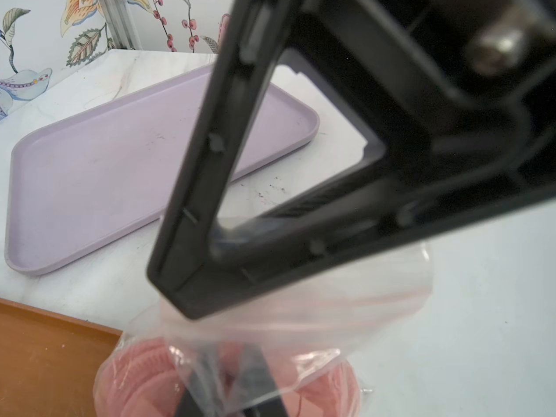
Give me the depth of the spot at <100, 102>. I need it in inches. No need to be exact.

It's 15 inches away.

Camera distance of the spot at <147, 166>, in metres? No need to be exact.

Approximately 0.28 metres.

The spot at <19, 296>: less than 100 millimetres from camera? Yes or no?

No

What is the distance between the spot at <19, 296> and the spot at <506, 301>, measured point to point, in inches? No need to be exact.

Looks like 13 inches.

